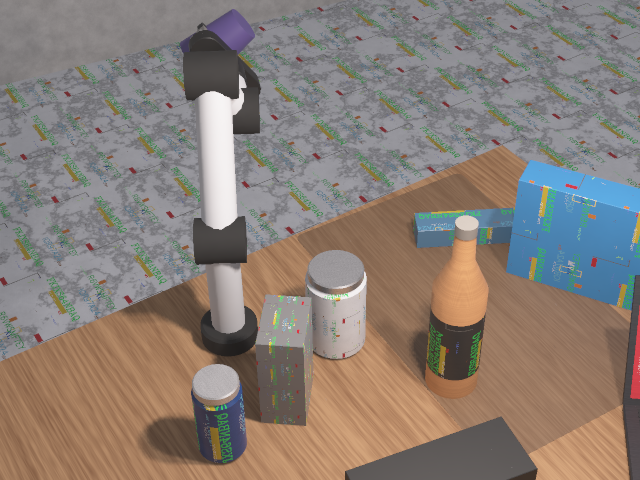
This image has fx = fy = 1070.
Input: How far does the camera sit from the box at x=285, y=359?
A: 8 ft
B: 5 ft
Output: B
Input: What's the distance from my viewpoint to the jar at x=219, y=413?
A: 8 ft
B: 5 ft
Output: B
Input: If you stretched a string from the point at x=550, y=263 straight to the jar at x=219, y=413, how long would it be?
A: 2 ft
B: 1 ft
Output: A
Input: Give me the depth of the bottle at x=457, y=317.
A: 19 ft
B: 2 ft
C: 9 ft
D: 5 ft
Output: D
Input: depth from camera for the point at x=550, y=263
A: 11 ft
B: 6 ft
Output: B
Input: farther from camera: the point at x=525, y=223 than the point at x=436, y=287?
A: No
B: Yes
Output: B
